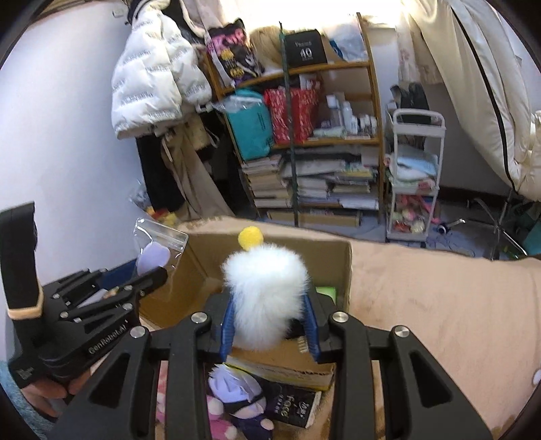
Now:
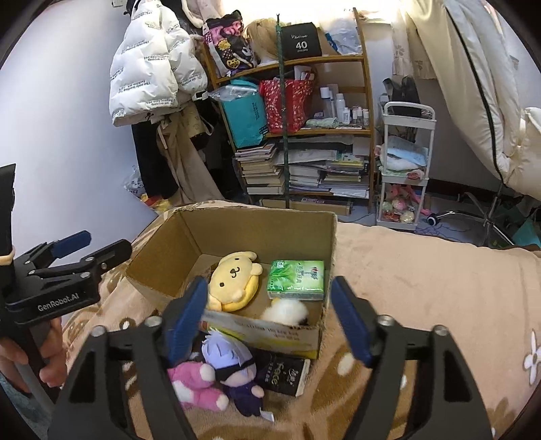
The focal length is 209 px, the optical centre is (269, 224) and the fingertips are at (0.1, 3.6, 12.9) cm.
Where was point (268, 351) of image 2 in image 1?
[277, 382]
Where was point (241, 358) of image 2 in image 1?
[250, 393]
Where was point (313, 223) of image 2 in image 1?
[327, 250]
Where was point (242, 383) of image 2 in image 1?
[251, 416]
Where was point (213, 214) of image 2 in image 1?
[220, 239]
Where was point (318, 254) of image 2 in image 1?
[330, 281]
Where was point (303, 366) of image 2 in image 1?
[314, 399]
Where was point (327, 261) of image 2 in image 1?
[341, 288]
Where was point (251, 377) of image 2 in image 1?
[260, 411]
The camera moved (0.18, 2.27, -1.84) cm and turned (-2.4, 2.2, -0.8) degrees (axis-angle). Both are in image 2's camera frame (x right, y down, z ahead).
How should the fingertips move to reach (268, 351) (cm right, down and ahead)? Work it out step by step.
In image 1: (277, 382)
Lens distortion: too large to triangulate
Estimated depth ≈ 21.6 cm
Right of the camera ≈ -0.1 cm
Down from the camera ≈ 15.0 cm
From the fingertips = (right, down, depth) - fingertips = (-0.1, 15.0, 21.6) - (0.1, 3.6, 12.9) = (-0.2, 11.4, 8.7) cm
Between the fingers? no
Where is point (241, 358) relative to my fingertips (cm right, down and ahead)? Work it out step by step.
In image 1: (250, 393)
Lens distortion: too large to triangulate
Estimated depth ≈ 17.5 cm
Right of the camera ≈ -2.7 cm
Down from the camera ≈ 13.2 cm
From the fingertips = (right, down, depth) - fingertips = (-2.7, 13.2, 17.5) - (0.1, 3.6, 12.9) = (-2.8, 9.6, 4.6) cm
Between the fingers? no
